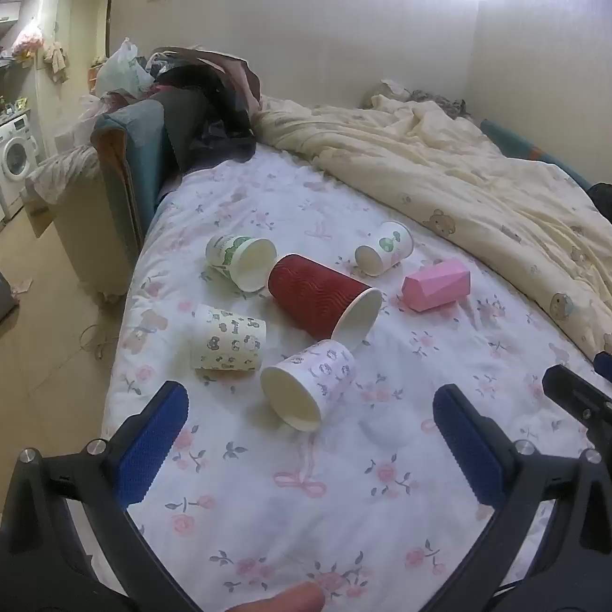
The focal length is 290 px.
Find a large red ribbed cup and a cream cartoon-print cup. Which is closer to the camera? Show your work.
Large red ribbed cup: at (330, 304), depth ≈ 29.0 cm
Cream cartoon-print cup: at (301, 387), depth ≈ 22.3 cm
Depths: 22.3 < 29.0
Answer: cream cartoon-print cup
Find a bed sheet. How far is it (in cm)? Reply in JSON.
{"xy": [364, 506], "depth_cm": 21.1}
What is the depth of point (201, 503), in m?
0.186
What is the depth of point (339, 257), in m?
0.454
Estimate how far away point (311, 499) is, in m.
0.211
